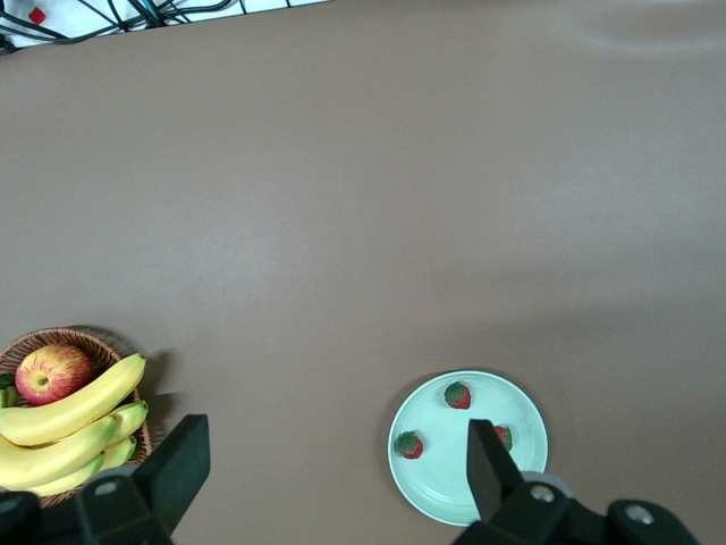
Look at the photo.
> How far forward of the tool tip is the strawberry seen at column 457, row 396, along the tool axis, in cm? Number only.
37.4
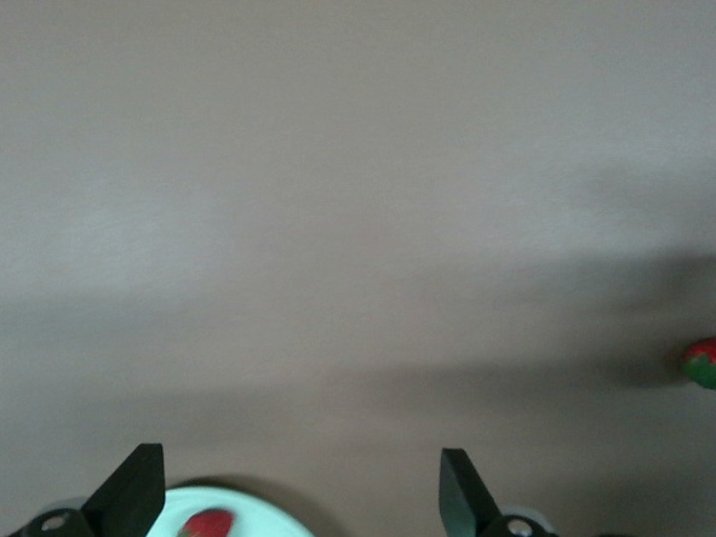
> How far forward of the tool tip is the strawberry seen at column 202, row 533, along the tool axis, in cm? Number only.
13.2
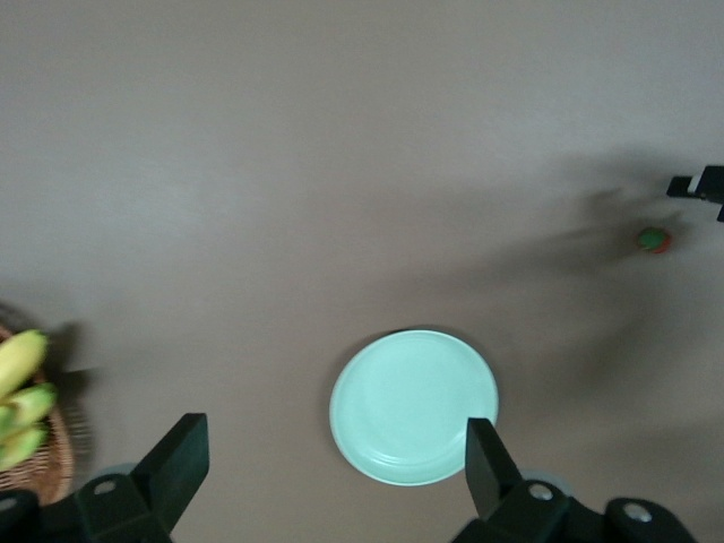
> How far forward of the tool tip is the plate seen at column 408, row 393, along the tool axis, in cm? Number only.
36.5
